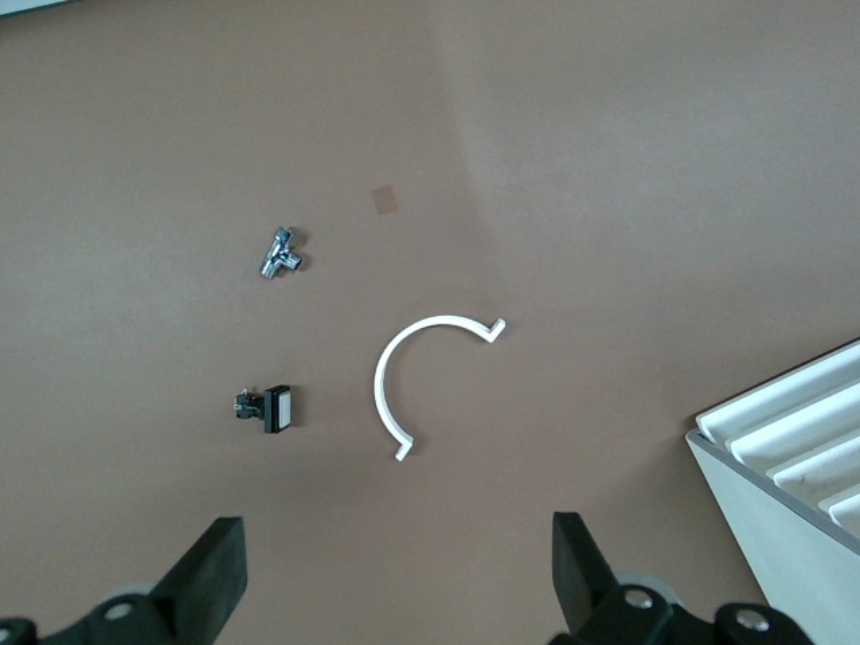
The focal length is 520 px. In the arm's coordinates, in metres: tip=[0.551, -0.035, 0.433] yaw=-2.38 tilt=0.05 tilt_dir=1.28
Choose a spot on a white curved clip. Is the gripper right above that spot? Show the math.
White curved clip: at (454, 321)
Where the gripper would land: (443, 339)
Offset right in the picture ~ 0.014 m
Offset up in the picture ~ 0.020 m
Picture right, in the arm's axes = (cos(yaw), sin(yaw)) = (cos(-2.38), sin(-2.38)) = (-0.724, -0.690)
Picture up, in the arm's axes = (-sin(yaw), cos(yaw)) = (0.690, -0.724)
Move = offset right * picture right + offset up * picture up = 0.014 * (-0.724, -0.690) + 0.020 * (0.690, -0.724) = (0.004, -0.024) m
New position = tip + move = (0.551, -0.035) + (0.004, -0.024) = (0.555, -0.059) m
Distance to move = sqrt(0.004**2 + (-0.024)**2) = 0.024 m
Lined up (within 0.02 m)? 0.024 >= 0.02, so no
